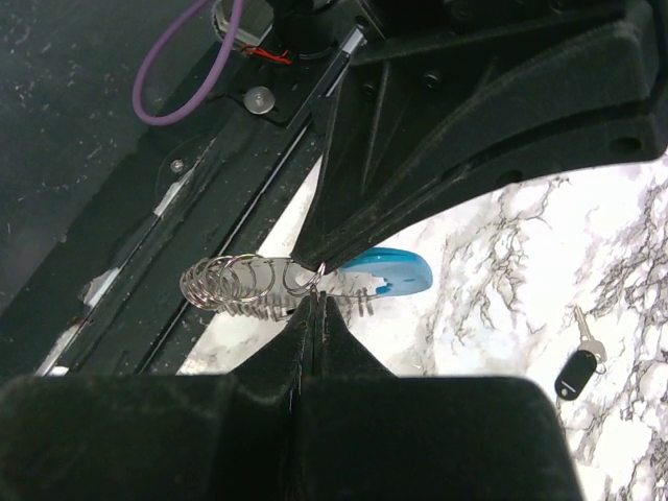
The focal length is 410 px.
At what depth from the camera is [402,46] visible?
0.453 ft

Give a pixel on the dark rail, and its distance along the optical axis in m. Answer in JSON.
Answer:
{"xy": [199, 209], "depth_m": 0.376}

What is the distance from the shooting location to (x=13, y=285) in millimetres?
348

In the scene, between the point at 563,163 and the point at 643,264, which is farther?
the point at 643,264

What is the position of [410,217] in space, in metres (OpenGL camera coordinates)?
(0.026, 0.012, -0.144)

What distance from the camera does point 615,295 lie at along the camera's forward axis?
14.89 inches

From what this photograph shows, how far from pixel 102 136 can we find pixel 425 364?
365mm

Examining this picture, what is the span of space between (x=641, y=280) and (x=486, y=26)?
0.375 meters

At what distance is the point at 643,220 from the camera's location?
398 mm

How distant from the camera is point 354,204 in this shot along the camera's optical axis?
14.7 cm

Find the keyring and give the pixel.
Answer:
(235,285)

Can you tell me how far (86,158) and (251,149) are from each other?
0.501ft

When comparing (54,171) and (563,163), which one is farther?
(54,171)

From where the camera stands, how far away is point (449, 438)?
0.101 ft

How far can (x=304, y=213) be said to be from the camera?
38.1 cm

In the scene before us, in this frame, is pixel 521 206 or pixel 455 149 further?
pixel 521 206

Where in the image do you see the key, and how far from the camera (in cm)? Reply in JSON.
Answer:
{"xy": [576, 370], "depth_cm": 35.7}

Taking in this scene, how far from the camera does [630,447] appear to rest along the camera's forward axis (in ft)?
1.139

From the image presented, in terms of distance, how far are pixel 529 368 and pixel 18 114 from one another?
0.528 metres

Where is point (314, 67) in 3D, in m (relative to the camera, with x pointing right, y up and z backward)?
(-0.022, 0.187, -0.412)
